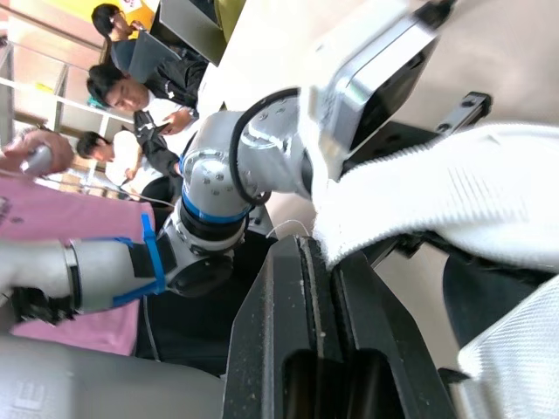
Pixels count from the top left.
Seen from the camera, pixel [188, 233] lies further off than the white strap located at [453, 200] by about 0.231 metres.
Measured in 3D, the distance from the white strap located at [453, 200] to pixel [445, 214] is 0.003 metres.
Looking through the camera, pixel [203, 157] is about 0.236 metres away.
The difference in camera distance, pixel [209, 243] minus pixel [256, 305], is 0.235 metres.
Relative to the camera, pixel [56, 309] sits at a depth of 0.261 metres.
